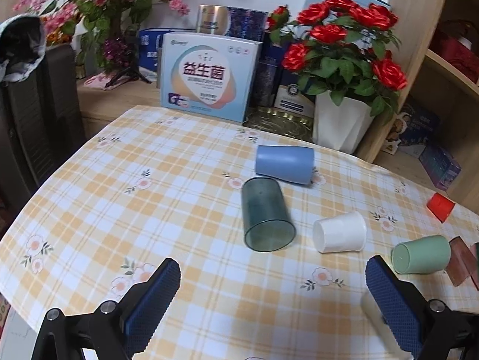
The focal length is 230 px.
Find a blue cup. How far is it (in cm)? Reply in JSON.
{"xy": [290, 164], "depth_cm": 41.3}
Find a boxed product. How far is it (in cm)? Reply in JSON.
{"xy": [207, 73], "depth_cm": 55.5}
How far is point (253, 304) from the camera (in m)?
0.263
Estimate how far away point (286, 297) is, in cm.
28.1
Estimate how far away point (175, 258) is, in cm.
28.0
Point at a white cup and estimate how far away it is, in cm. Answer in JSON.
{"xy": [342, 233], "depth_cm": 32.0}
